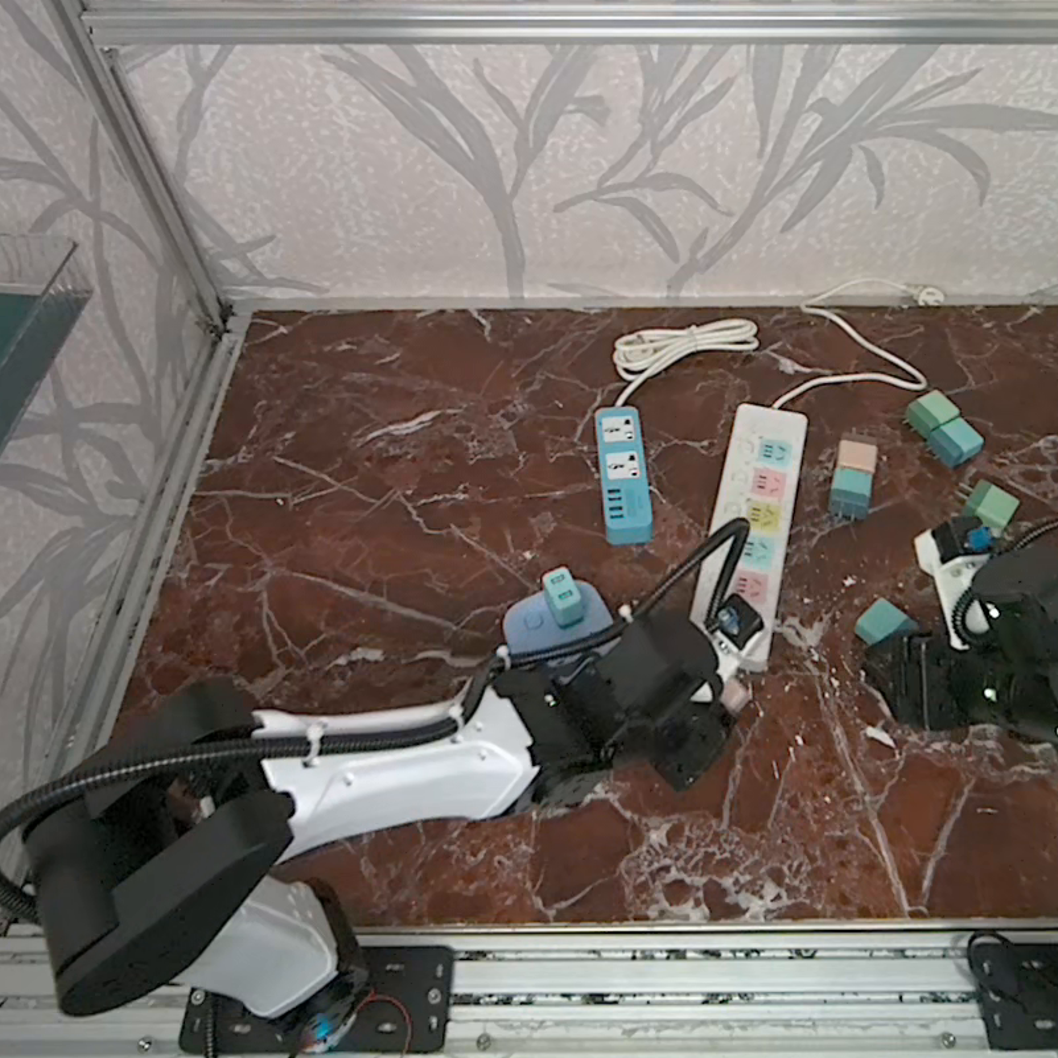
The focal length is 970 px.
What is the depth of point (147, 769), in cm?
42.8
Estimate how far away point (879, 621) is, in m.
0.952
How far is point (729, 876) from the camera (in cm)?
82.0
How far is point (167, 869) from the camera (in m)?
0.431
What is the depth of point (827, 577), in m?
1.001
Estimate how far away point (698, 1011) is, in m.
0.766
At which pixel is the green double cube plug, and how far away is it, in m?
(952, 441), 1.082 m
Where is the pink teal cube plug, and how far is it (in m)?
(851, 492), 1.046 m
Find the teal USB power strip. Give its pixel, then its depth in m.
(620, 432), 1.089 m
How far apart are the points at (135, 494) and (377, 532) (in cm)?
31.2
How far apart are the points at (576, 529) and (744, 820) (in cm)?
33.8
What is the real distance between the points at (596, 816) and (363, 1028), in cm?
23.4
